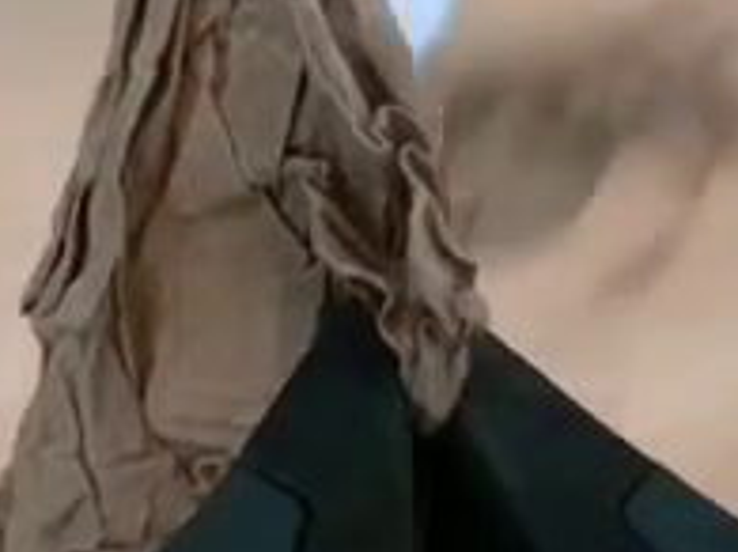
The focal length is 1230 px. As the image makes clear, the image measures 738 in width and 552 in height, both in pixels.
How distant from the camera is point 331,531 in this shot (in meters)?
0.068

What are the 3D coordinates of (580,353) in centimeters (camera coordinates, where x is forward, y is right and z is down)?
(37.4, 6.3, 2.2)

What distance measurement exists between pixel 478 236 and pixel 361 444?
29.2 cm

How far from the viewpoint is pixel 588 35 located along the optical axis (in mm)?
386

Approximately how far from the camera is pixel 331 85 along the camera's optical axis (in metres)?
0.108

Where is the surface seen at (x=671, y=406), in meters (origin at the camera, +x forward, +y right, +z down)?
(0.380, 0.090, 0.039)

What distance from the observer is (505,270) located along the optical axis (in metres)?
0.370

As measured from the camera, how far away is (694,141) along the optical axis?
391 millimetres

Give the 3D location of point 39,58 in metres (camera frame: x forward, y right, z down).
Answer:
(0.340, -0.094, -0.062)

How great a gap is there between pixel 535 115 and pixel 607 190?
0.106ft

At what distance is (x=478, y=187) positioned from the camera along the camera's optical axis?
1.216ft

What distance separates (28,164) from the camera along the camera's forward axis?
0.336 meters

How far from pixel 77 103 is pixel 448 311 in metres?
0.263

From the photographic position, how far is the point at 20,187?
33.5 centimetres

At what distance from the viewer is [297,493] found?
0.072 meters
